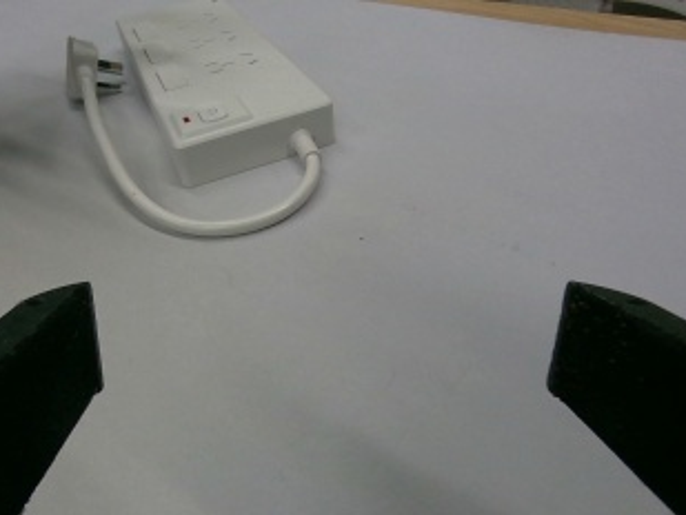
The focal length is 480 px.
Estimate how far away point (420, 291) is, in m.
0.186
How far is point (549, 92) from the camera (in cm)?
27.8
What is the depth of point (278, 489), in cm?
14.0
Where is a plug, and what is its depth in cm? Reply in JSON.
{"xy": [81, 49], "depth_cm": 30.7}
